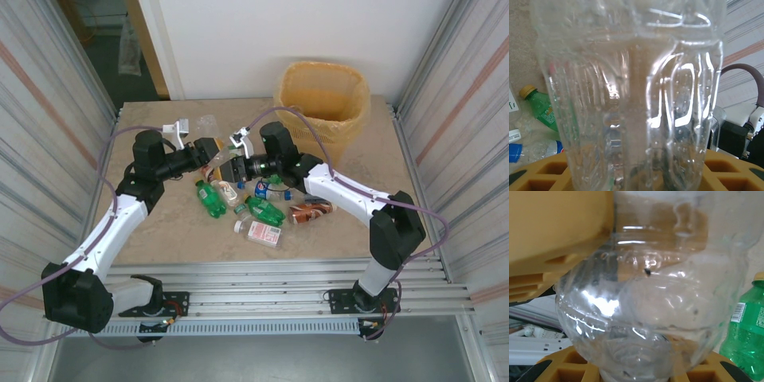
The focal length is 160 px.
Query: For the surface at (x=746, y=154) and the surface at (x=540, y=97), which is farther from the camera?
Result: surface at (x=540, y=97)
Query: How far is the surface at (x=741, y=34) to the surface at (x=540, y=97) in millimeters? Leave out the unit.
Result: 797
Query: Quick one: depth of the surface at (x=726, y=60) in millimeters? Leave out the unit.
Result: 700
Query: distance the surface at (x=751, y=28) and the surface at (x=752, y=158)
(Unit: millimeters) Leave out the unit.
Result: 711
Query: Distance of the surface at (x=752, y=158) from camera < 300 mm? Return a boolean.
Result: true
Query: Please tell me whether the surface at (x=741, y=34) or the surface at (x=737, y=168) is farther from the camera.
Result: surface at (x=741, y=34)
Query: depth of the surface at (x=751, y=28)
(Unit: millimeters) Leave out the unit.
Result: 655
